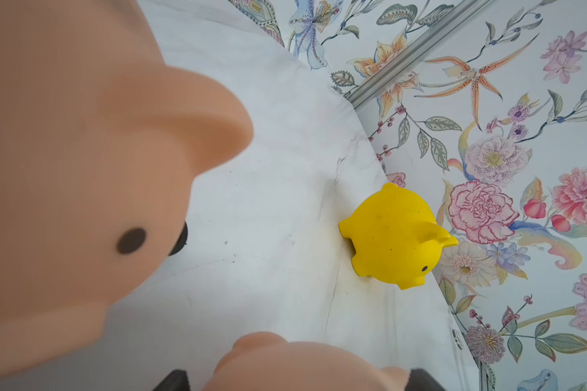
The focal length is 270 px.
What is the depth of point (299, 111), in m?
0.41
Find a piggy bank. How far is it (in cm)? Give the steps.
Pixel: (397, 237)
Opposite edges: (358, 274), (430, 209)
Size in pixels = sqrt((430 - 358)^2 + (274 - 209)^2) = 97 px
True size: about 11.0 cm
Distance from the camera = focal length * true size / size in pixels = 270 * 11.0 / 97 = 30.6 cm
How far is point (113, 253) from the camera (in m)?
0.06
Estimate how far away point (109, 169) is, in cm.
5.5
